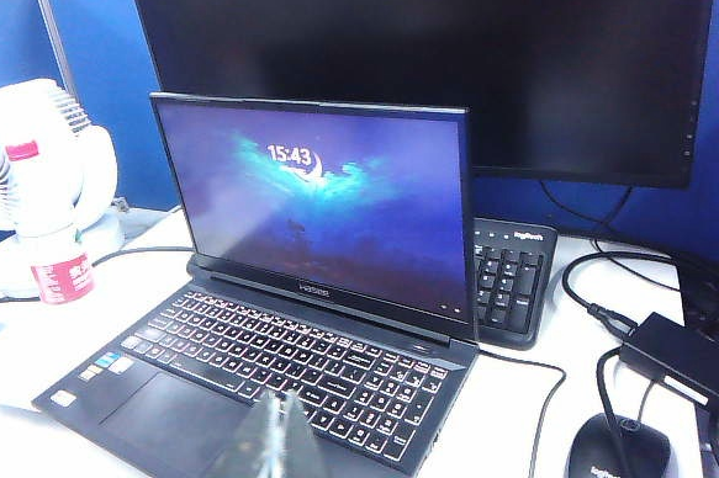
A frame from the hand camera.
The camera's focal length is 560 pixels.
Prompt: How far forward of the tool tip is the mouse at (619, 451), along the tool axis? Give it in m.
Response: 0.176 m

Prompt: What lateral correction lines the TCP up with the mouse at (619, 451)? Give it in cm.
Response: Right by 20.4 cm

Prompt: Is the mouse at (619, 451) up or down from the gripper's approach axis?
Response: Down

